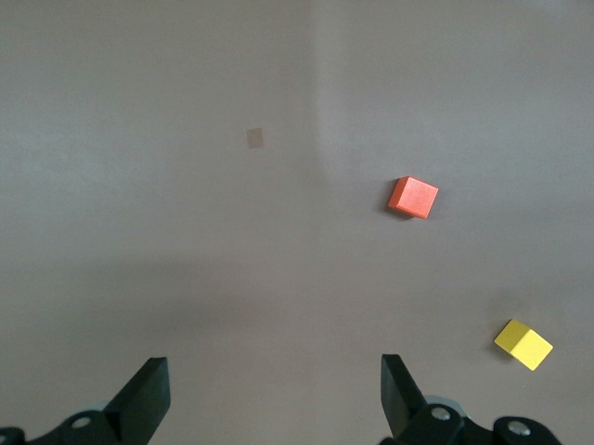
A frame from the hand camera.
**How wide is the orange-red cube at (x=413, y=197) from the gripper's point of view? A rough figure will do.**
58 mm

